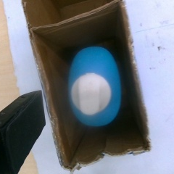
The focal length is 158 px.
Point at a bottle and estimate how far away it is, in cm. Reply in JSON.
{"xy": [95, 90], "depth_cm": 12.2}
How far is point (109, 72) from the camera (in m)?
0.15
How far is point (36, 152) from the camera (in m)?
0.35
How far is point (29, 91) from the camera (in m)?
0.34
